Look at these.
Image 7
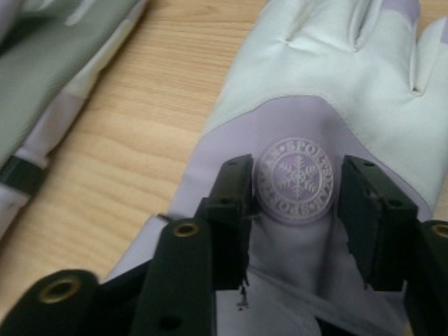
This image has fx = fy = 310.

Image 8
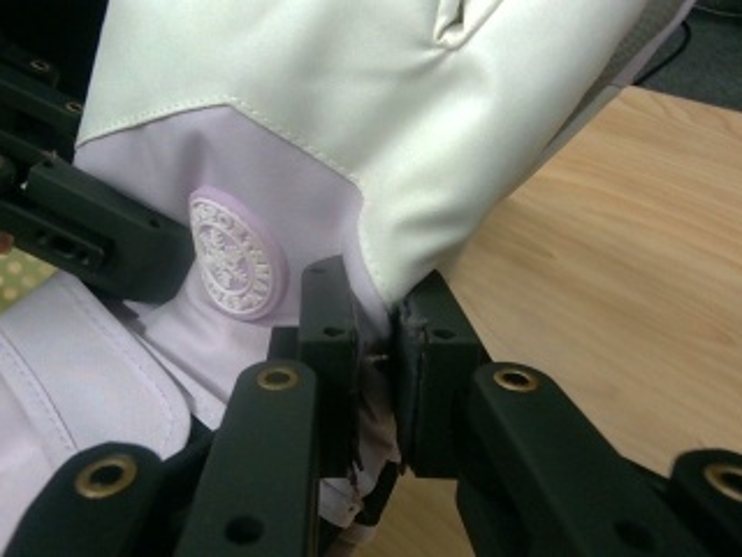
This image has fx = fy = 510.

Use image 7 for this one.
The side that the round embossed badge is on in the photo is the right.
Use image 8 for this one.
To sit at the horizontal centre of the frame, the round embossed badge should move right.
